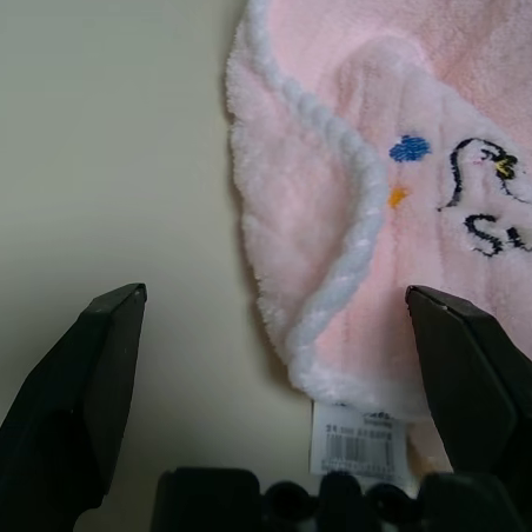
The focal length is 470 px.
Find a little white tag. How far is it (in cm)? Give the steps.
Position in the image: (361, 444)
Edge pixels: (311, 442), (407, 452)
Size in the image = √((407 - 311)² + (452 - 442)²) = 97 px
Real size ≈ 2.5 cm
Depth = focal length · real size / size in the image = 470 · 2.5 / 97 = 12.1 cm
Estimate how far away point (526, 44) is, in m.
0.161
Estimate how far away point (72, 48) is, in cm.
16.6
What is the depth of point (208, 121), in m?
0.166
